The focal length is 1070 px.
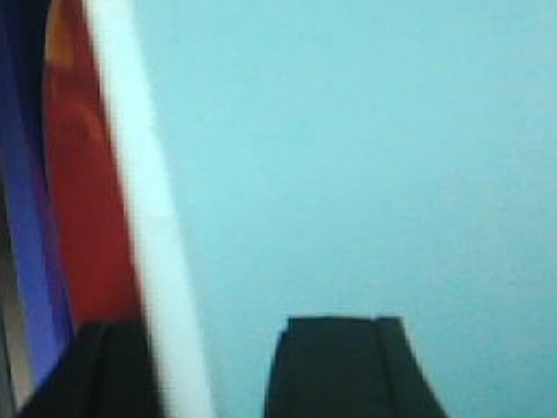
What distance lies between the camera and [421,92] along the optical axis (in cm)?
21.1

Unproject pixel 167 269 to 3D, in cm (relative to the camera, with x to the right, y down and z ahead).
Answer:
(-1.1, 0.6, 10.6)

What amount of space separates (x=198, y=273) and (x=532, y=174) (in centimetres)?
6.8

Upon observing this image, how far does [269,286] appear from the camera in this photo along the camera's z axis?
8.39 inches

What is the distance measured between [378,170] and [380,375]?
11.4 centimetres

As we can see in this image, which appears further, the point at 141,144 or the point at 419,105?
the point at 419,105

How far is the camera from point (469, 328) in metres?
0.211

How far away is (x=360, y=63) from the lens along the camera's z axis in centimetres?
21.1

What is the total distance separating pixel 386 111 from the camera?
21.1cm

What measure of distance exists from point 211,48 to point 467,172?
0.056m

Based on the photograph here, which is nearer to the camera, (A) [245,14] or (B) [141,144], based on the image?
(B) [141,144]

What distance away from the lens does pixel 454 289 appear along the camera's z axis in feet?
0.693

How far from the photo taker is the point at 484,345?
0.692ft

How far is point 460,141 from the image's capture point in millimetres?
211

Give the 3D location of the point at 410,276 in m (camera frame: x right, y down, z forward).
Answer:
(0.025, 0.013, 0.211)

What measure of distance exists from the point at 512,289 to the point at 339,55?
0.183 ft

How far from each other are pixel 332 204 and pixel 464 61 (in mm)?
39

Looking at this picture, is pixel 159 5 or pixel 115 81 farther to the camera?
pixel 159 5

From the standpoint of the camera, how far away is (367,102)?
0.211 metres

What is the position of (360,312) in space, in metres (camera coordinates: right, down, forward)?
(0.016, 0.020, 0.211)

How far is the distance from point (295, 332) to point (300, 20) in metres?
0.114
